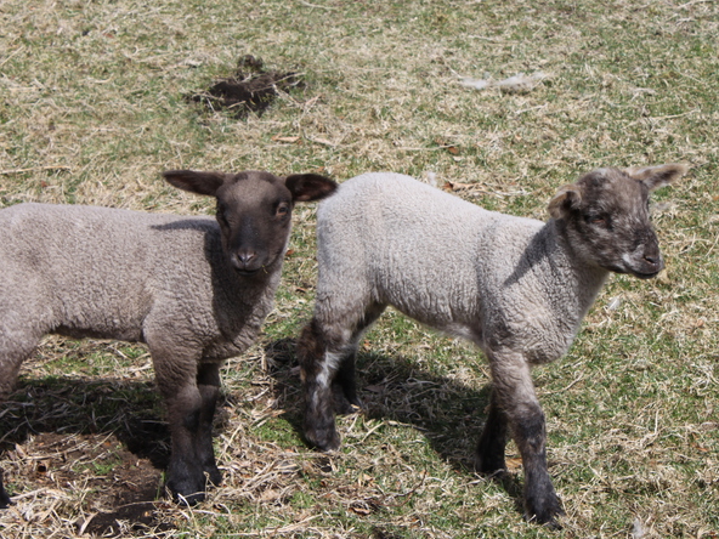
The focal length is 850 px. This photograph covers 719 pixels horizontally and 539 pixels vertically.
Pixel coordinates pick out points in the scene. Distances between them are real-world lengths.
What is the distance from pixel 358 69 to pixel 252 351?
15.4ft

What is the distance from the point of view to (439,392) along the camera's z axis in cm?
689

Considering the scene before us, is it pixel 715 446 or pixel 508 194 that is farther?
pixel 508 194

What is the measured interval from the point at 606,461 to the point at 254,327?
2.68m

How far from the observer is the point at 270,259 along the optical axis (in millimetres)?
5422

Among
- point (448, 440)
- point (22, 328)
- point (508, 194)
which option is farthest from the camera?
point (508, 194)

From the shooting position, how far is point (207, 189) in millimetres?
5700

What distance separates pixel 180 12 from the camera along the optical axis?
38.6 ft

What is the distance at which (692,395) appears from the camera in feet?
22.0

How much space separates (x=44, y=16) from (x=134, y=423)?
7299mm

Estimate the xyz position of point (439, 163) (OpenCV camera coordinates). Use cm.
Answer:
(87, -117, 926)

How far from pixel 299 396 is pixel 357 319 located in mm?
1003

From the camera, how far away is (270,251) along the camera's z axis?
5410 mm

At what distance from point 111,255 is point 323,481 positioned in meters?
2.09

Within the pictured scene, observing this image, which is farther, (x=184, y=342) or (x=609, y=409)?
(x=609, y=409)

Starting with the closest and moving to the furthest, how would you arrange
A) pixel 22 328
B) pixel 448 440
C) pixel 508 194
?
pixel 22 328, pixel 448 440, pixel 508 194

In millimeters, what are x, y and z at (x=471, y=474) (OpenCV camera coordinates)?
(788, 1435, 5932)

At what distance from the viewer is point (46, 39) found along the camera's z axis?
36.4 feet

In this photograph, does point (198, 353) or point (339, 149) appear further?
point (339, 149)

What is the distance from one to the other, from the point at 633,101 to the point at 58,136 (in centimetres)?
670

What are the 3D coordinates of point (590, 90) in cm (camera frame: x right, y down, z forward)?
(281, -217, 1019)

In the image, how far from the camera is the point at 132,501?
5.57 meters

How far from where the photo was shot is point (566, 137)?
953cm
